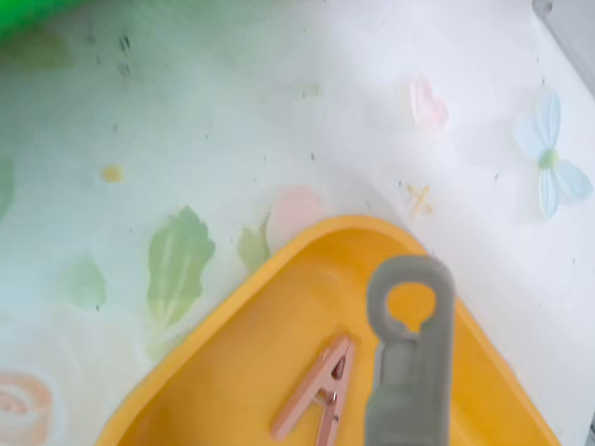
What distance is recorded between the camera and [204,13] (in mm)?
238

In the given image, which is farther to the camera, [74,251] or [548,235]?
[548,235]

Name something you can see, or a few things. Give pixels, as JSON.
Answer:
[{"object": "grey clothespin", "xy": [409, 362]}]

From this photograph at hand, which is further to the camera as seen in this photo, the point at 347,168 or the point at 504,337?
the point at 504,337

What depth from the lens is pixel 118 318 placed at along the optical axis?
0.684ft

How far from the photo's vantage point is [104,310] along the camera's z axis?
8.16 inches

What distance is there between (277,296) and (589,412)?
30.0 cm

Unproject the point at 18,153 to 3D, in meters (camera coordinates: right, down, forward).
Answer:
(-0.108, -0.026, 0.205)

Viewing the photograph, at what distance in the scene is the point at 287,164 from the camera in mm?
245

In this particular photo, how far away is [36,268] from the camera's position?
20.1 centimetres

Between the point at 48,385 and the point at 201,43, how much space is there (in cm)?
16.0

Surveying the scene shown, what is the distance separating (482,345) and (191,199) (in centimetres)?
16.2

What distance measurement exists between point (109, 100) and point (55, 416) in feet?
0.419

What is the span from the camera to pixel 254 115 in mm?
241

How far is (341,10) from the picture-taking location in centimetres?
26.9

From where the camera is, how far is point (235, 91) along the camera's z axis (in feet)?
0.784

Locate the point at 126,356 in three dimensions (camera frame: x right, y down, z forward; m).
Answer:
(-0.071, 0.056, 0.207)

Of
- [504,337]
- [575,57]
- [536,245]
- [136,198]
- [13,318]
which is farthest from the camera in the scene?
[575,57]
